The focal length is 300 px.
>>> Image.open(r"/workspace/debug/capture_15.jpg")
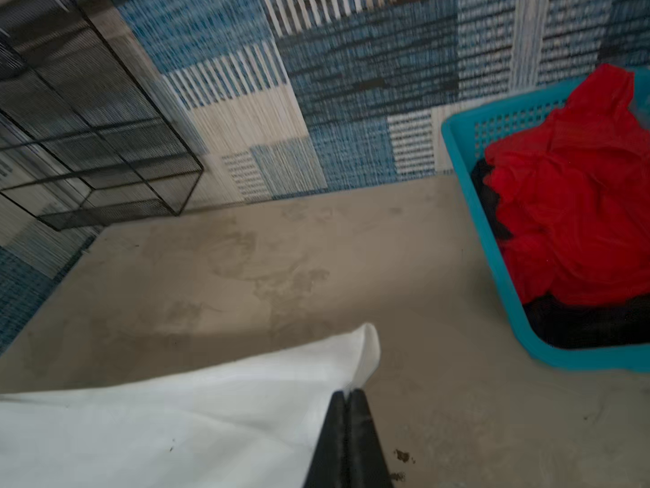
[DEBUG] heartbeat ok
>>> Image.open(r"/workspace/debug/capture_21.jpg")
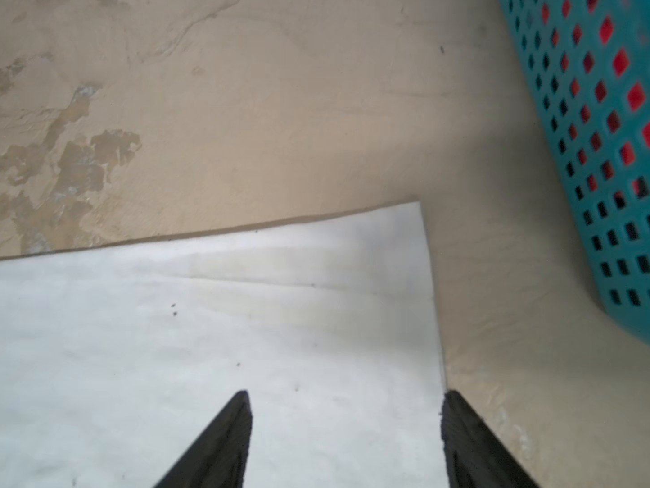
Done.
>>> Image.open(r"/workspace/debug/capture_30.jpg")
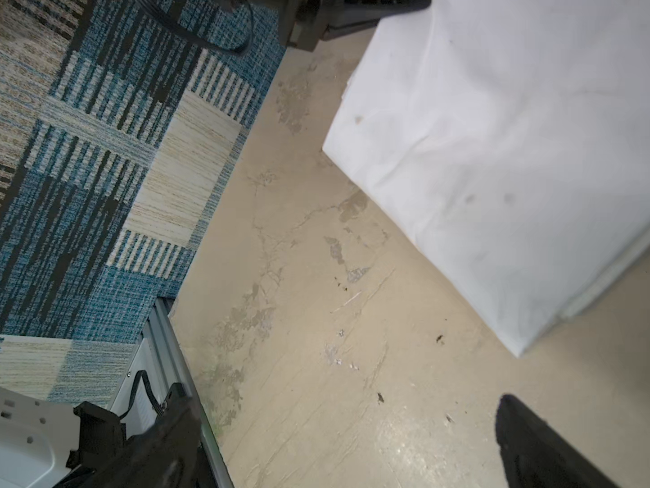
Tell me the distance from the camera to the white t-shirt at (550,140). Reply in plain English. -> About 18cm.
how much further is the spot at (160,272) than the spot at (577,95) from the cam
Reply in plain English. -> Close to 45cm.
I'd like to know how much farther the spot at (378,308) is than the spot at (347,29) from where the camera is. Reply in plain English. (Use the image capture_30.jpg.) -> 5cm, approximately.
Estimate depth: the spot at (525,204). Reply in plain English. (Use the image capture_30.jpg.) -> Roughly 19cm from the viewpoint.
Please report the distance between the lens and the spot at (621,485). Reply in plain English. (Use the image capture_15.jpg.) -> I'd estimate 23cm.
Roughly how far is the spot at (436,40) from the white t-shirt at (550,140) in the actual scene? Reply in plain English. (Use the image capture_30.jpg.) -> roughly 10cm
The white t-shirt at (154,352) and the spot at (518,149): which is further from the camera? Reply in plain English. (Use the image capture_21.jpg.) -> The white t-shirt at (154,352) is the farther one.
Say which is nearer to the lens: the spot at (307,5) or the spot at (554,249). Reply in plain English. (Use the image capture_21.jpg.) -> the spot at (554,249)
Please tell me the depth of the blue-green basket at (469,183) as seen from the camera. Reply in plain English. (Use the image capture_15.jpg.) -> 34cm or so.
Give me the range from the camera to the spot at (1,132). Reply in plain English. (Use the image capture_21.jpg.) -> Estimated at 23cm.
